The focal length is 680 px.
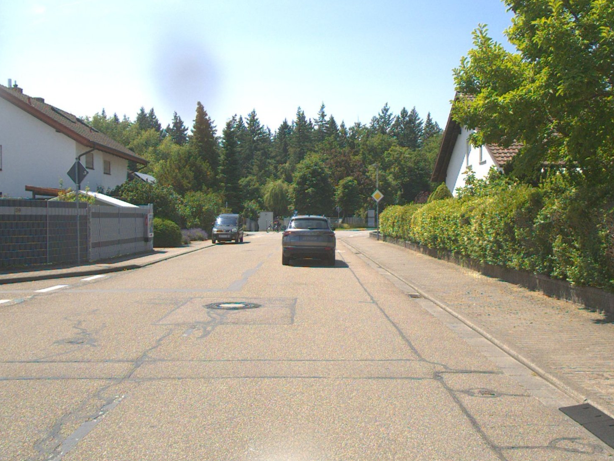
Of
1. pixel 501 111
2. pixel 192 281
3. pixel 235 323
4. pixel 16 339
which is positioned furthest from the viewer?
pixel 192 281

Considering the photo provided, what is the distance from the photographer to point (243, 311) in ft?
35.5

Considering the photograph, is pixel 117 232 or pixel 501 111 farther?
pixel 117 232

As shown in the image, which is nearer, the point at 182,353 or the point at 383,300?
the point at 182,353

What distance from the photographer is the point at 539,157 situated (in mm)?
13415

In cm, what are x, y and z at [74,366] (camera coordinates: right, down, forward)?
(-227, 127, 666)

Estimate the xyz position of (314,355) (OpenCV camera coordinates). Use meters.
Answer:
(0.09, 1.32, 7.52)

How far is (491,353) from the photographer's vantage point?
7.99 m

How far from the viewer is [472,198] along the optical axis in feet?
70.1

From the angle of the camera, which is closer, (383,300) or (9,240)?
(383,300)

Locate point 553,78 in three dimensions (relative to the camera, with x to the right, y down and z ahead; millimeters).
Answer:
(3815, -2231, 10428)

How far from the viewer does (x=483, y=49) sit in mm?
11535

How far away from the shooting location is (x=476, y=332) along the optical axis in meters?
9.38

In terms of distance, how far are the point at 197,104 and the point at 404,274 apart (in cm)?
5203

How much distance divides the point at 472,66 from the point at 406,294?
4.71 metres

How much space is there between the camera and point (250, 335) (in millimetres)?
8685

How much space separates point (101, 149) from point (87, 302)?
93.2ft

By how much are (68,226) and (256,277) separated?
7.75 meters

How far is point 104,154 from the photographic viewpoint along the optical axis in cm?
4327

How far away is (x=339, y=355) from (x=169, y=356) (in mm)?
1864

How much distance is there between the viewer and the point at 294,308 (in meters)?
11.3

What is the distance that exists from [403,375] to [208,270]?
13.3 metres

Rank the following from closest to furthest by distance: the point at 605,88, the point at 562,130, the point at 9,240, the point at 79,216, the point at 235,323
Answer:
the point at 235,323 → the point at 605,88 → the point at 562,130 → the point at 9,240 → the point at 79,216
